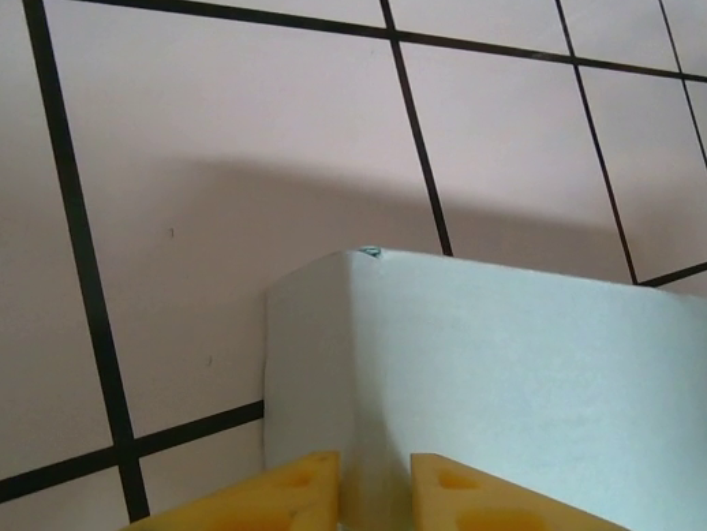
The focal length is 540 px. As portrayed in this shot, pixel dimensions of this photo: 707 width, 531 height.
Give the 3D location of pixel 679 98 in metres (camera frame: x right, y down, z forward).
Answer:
(0.170, -0.087, 0.278)

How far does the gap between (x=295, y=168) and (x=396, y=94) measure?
0.154 feet

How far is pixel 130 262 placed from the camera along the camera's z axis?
0.116 meters

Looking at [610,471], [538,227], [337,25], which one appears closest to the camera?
[610,471]

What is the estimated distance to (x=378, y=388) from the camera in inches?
3.66

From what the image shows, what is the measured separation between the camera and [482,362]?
10.8 cm

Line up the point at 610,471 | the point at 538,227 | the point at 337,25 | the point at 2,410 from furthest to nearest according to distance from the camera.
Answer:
the point at 538,227 > the point at 337,25 > the point at 610,471 > the point at 2,410

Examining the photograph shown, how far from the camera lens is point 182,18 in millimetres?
135

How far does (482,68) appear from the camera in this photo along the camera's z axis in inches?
7.65

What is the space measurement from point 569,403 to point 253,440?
0.237 feet

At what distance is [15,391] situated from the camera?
0.100 m

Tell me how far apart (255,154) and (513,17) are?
13.4 centimetres

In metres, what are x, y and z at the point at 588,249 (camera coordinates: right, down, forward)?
(0.092, -0.006, 0.207)

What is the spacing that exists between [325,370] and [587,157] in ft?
0.555

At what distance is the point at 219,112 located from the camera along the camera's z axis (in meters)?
0.135

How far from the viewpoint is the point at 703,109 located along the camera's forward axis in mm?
293

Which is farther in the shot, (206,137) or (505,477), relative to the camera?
(206,137)

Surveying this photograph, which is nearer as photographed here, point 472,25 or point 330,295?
point 330,295

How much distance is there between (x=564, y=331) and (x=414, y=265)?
4.6 centimetres

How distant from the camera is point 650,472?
0.131 meters

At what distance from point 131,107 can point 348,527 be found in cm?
10.0

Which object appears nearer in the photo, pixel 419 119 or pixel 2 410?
pixel 2 410

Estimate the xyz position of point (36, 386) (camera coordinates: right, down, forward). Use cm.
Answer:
(-6.0, 2.3, 10.2)
